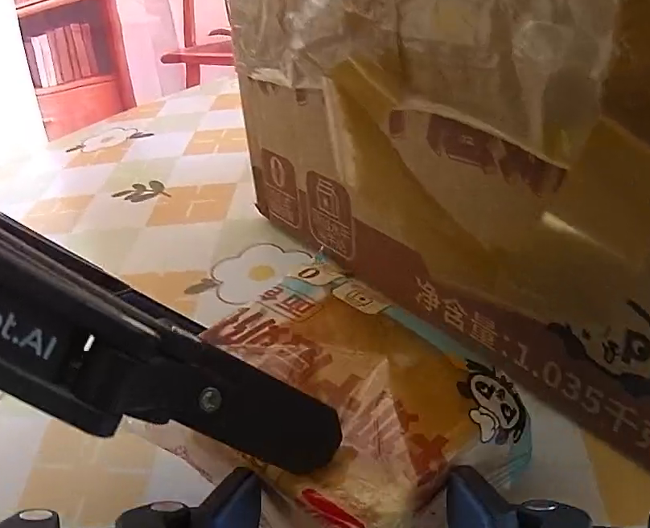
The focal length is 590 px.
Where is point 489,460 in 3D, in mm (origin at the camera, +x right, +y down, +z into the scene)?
(42, 50, 144)

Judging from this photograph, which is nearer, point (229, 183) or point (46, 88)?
point (229, 183)

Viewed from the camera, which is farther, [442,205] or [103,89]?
[103,89]

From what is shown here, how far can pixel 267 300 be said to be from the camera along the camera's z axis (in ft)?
0.566

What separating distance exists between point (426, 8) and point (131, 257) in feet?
0.767

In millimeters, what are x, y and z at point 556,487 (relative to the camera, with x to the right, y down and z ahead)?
(82, 78, 190)

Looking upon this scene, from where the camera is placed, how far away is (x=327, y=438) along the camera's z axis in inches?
4.92

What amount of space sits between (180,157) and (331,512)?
1.282ft

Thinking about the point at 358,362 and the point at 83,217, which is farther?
the point at 83,217

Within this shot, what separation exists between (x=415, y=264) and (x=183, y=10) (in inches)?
33.28

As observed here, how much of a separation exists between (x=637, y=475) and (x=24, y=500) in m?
0.237

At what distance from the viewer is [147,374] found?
3.87 inches

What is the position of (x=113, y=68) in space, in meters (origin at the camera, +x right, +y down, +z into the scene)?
(-0.375, -0.353, 0.981)

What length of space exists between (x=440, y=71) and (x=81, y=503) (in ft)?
0.670

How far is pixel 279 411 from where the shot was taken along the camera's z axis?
0.125 m

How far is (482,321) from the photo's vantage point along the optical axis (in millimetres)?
235

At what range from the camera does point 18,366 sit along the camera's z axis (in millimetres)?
85

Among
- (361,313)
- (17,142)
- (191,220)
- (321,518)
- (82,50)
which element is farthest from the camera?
(17,142)

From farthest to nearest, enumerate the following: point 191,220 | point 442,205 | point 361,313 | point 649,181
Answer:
point 191,220
point 442,205
point 361,313
point 649,181

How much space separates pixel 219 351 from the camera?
121mm

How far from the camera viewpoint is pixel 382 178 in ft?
0.822

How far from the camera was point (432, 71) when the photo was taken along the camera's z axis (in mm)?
199

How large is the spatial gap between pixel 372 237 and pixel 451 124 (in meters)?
0.085
